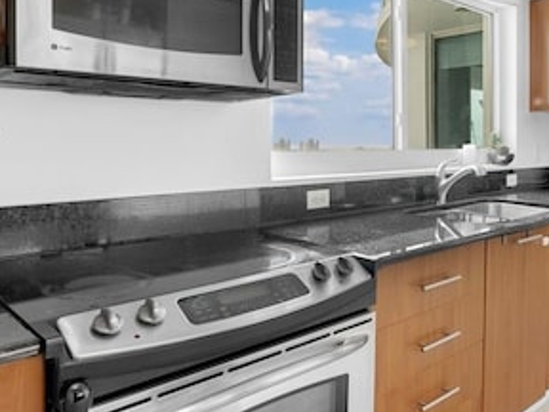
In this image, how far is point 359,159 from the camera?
2.65 m

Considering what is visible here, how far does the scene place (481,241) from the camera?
6.53ft

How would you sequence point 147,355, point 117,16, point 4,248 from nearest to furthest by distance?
point 147,355 < point 117,16 < point 4,248

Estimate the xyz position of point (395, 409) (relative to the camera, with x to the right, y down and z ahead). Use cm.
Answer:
(37, 60, 179)

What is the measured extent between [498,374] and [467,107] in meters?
1.85

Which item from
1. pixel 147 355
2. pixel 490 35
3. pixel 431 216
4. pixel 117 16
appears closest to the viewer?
pixel 147 355

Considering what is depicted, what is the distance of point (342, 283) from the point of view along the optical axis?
1536 millimetres

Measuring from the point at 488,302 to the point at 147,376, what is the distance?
1339 millimetres

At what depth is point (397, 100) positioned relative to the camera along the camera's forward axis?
2881 mm

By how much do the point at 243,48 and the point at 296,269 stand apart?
0.62 metres

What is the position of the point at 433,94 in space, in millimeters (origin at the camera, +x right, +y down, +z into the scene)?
(974, -678, 3387)

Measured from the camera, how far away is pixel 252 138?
7.04 feet

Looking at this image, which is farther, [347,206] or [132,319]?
[347,206]

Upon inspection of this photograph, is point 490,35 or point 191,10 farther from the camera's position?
point 490,35

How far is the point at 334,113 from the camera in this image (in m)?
2.66

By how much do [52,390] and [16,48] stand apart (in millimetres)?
680

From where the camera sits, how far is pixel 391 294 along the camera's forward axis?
172cm

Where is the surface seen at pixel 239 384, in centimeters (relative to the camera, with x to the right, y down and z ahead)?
(-6, 38, 135)

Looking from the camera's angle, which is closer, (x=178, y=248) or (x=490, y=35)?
(x=178, y=248)

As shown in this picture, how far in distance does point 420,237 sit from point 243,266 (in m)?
0.64

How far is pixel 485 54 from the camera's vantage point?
3534 millimetres

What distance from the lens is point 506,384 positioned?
7.35ft

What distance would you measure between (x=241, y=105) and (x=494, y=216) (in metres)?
1.30
